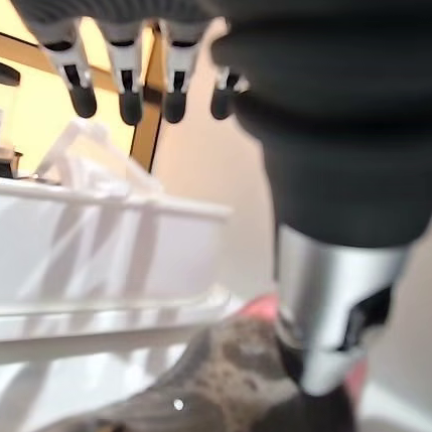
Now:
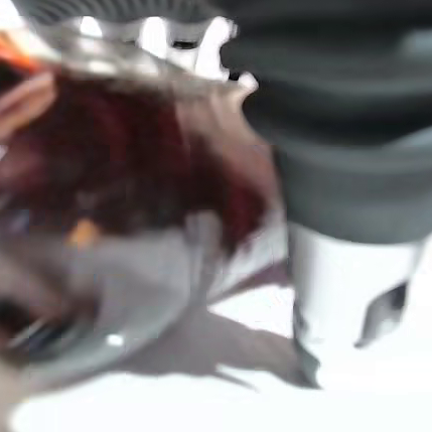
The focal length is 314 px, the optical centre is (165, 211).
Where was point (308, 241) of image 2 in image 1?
on the gripper
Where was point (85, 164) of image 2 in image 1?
moved
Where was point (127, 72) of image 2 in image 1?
moved
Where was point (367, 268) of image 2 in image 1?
moved
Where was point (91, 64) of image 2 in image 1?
moved
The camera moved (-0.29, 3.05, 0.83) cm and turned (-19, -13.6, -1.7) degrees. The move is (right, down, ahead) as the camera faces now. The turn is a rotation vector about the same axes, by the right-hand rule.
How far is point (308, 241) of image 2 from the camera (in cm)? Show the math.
In image 1: it moves with the camera, so can't triangulate
Depth ≈ 7.4 cm
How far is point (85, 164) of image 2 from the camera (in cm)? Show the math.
In image 1: it moved, so can't triangulate
Depth ≈ 6.7 cm
